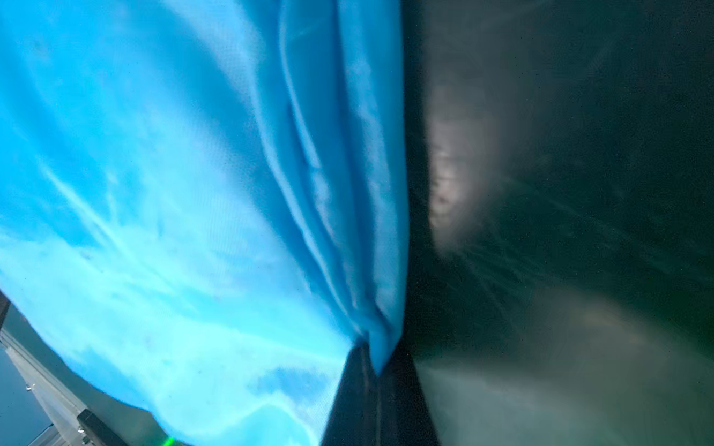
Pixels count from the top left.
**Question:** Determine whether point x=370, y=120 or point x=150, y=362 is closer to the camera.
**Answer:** Point x=370, y=120

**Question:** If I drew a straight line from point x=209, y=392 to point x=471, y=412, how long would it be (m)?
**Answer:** 0.092 meters

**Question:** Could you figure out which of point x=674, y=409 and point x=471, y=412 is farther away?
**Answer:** Point x=471, y=412

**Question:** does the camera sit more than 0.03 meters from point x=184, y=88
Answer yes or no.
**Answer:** Yes

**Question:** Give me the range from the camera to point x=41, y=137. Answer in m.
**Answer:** 0.103 meters

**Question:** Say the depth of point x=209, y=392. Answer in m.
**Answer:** 0.139 meters

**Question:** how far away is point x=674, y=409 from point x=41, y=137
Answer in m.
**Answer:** 0.164 meters

